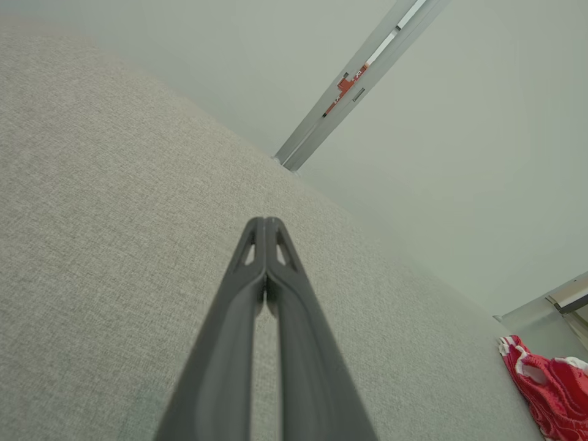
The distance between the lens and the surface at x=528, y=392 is 0.444 metres.
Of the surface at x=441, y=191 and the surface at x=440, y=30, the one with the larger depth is the surface at x=441, y=191.
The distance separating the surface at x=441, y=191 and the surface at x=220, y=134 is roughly 0.675 metres.
